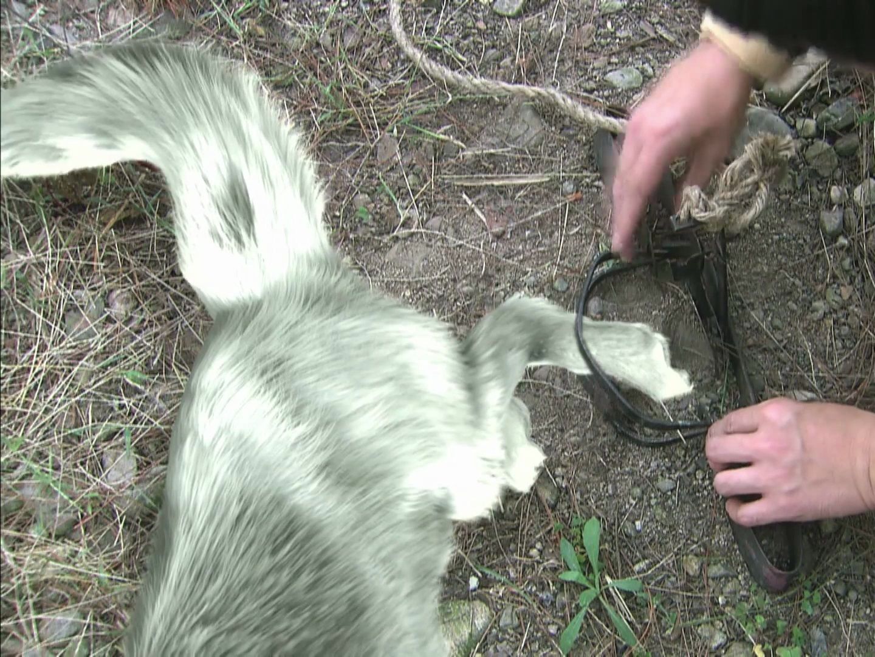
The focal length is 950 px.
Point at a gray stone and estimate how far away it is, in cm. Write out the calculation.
Pixel: (759, 128)
Opposite edges: (733, 145), (781, 117)
Size in the image = sqrt((781 - 733)**2 + (145 - 117)**2) = 56 px
Real size ~ 5.0 cm
Depth = focal length * real size / size in the image = 950 * 5.0 / 56 = 84.8 cm
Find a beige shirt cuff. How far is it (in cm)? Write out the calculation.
Pixel: (747, 49)
Opposite edges: (702, 21), (785, 72)
Size in the image = sqrt((785 - 702)**2 + (72 - 21)**2) = 97 px
Real size ~ 7.1 cm
Depth = focal length * real size / size in the image = 950 * 7.1 / 97 = 69.5 cm
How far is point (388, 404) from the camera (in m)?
0.667
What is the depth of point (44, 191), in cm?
54.8
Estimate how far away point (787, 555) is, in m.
0.815
